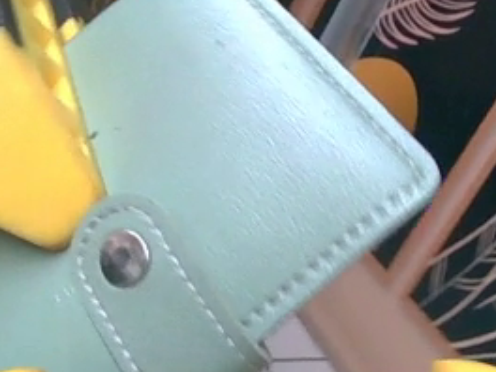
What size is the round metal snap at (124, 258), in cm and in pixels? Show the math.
True span ≈ 1.0 cm
Edges: (124, 230), (124, 288)
Span in the image = 288 − 230 = 58 px
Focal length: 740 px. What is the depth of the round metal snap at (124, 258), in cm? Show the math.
Distance = focal length × true span / span in the image = 740 × 1.0 / 58 = 12.8 cm
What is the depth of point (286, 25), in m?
0.140
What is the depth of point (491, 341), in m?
0.753
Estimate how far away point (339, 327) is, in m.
0.922
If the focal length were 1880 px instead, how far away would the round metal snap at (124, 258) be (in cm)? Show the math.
Distance = focal length × true span / span in the image = 1880 × 1.0 / 58 = 32.4 cm
